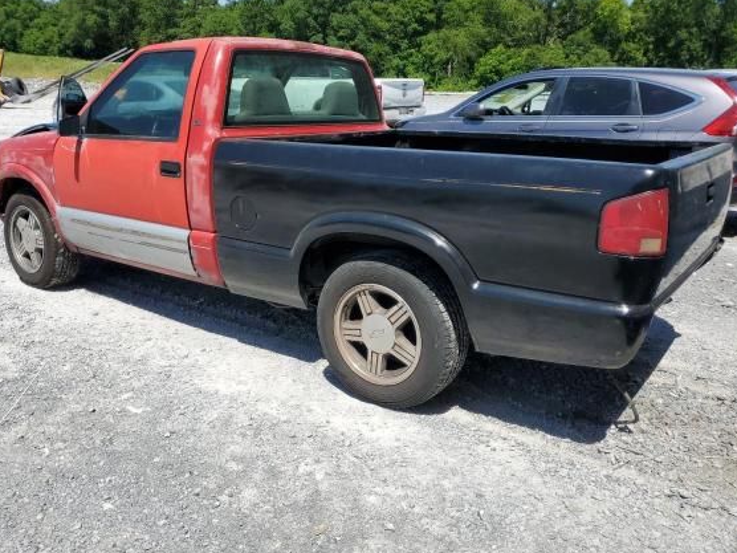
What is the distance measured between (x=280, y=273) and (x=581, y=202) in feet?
5.49

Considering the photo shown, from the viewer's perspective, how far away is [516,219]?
2.91 m

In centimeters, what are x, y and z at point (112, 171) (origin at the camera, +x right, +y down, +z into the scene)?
(-166, -68, 444)

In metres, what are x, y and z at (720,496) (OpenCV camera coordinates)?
(1.45, 0.91, 2.91)

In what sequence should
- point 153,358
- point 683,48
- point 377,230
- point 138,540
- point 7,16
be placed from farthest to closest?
point 7,16 → point 683,48 → point 153,358 → point 377,230 → point 138,540

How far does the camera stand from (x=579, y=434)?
11.1ft

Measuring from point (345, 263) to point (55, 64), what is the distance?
1887 inches

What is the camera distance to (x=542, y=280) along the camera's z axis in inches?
115

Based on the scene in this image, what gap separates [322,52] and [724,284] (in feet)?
12.1

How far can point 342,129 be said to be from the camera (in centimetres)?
497

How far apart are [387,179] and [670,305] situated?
2924mm

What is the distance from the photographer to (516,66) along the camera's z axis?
4059 centimetres

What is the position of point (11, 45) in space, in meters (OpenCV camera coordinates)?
(-34.66, -22.38, 66.13)

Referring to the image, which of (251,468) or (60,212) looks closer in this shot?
(251,468)

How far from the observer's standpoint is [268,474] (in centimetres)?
305

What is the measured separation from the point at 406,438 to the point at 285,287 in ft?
3.44

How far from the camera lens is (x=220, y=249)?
3946 millimetres

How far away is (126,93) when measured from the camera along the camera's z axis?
14.8 ft

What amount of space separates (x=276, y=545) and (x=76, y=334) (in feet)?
8.47

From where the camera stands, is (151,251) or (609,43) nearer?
(151,251)

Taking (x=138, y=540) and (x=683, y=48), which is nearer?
(x=138, y=540)

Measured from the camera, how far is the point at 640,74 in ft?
24.0

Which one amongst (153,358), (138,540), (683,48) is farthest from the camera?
(683,48)
